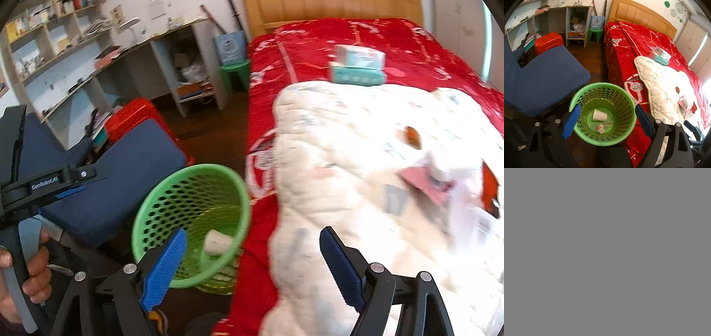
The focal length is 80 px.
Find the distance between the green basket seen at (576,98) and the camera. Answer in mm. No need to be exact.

The camera is 306 millimeters from the green basket seen at (576,98).

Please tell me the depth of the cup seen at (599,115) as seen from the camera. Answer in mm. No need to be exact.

436 millimeters.

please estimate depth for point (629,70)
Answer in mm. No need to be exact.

Looks like 458 millimeters.

